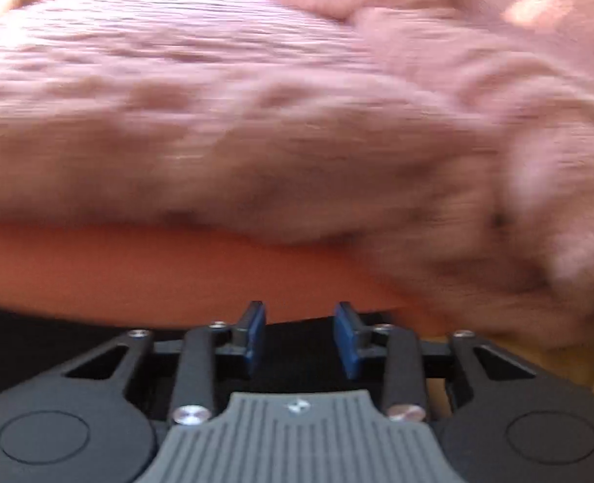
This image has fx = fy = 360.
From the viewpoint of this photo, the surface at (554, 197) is 6.3 in away.
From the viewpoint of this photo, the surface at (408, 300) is 10.0 in away.
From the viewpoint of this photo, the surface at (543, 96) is 7.2 in away.
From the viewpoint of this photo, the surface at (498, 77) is 9.1 in away.
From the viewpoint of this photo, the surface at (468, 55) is 11.1 in away.
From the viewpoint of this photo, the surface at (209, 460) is 1.8 in away.
